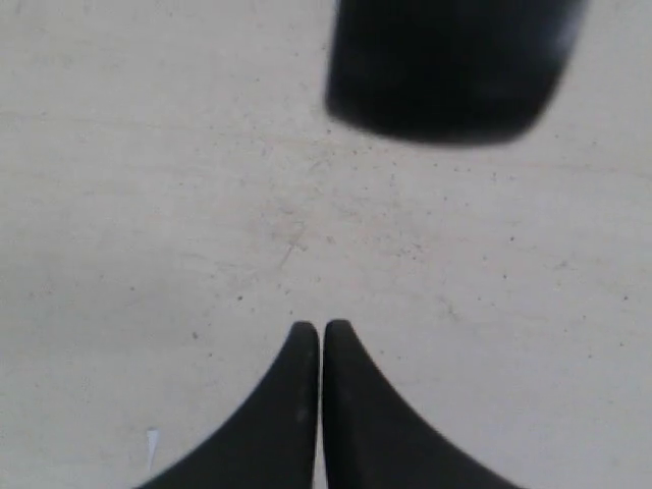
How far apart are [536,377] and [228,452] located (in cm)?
11.1

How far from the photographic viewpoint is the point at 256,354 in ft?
0.49

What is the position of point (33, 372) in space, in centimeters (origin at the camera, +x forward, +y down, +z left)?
(15.3, 4.5, 8.8)

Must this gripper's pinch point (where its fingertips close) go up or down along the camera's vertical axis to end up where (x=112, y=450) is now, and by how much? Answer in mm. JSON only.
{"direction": "down", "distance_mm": 38}

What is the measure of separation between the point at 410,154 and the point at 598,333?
0.07m

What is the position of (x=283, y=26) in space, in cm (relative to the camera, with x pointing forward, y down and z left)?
(13.1, -5.1, 1.1)

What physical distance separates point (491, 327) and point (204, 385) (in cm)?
8.7

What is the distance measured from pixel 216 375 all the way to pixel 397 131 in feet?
0.29

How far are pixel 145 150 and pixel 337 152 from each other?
0.05m

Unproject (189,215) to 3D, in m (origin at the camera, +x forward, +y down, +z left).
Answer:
(0.142, -0.002, 0.038)

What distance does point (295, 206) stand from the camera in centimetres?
14.0

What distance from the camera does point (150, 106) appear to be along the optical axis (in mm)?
136

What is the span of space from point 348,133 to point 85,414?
11.6 centimetres

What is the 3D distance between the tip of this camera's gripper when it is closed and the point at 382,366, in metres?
0.04

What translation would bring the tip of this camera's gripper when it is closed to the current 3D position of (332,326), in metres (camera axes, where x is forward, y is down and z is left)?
(-0.006, -0.008, -0.002)

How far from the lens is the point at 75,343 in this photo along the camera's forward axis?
0.495 feet

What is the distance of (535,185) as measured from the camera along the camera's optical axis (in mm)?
137

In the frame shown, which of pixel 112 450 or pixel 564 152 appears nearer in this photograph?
pixel 564 152

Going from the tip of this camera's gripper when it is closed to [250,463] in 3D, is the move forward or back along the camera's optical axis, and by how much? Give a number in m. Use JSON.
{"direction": "back", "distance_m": 0.056}

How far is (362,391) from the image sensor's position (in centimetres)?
8.5

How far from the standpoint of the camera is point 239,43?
5.22 inches

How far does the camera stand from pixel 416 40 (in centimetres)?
13.0

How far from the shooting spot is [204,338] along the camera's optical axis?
0.15 m

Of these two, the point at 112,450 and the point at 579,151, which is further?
the point at 112,450
